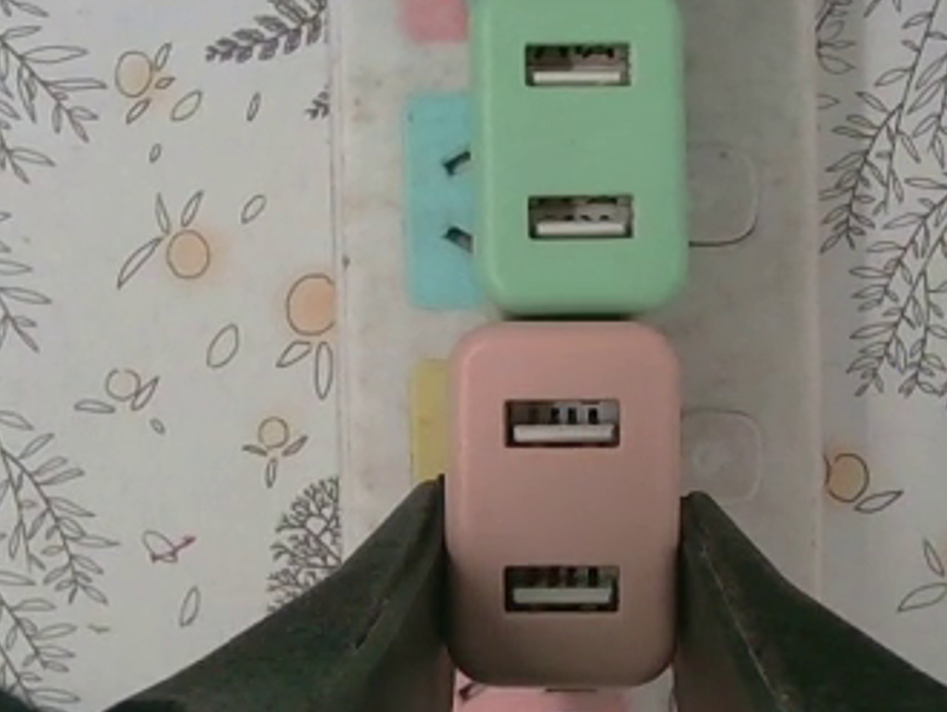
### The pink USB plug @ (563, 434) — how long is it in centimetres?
Roughly 4.1 centimeters

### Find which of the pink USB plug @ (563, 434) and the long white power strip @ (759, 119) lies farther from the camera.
The long white power strip

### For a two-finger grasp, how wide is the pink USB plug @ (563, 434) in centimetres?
Roughly 2.6 centimeters

